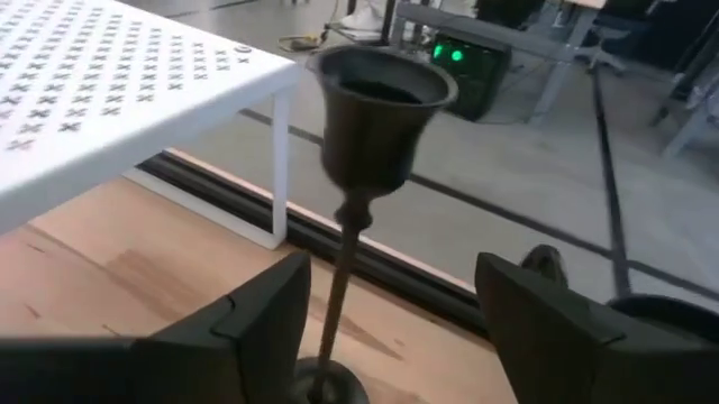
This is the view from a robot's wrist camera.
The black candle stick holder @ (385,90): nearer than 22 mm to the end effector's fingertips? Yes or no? No.
